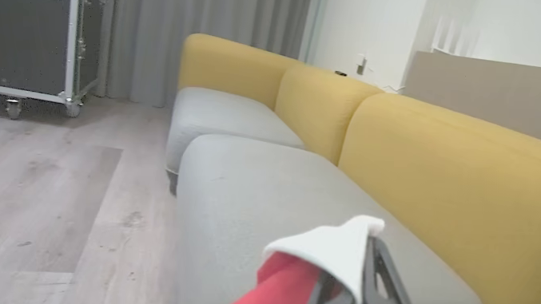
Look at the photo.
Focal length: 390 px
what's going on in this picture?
a gripper is holding something soft in red and white over a sofa with a yellow back and grey seats, in a room with a pale wood-look floor.
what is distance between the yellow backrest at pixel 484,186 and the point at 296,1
10.0 feet.
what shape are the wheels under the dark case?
they're round.
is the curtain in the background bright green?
no, it's grey
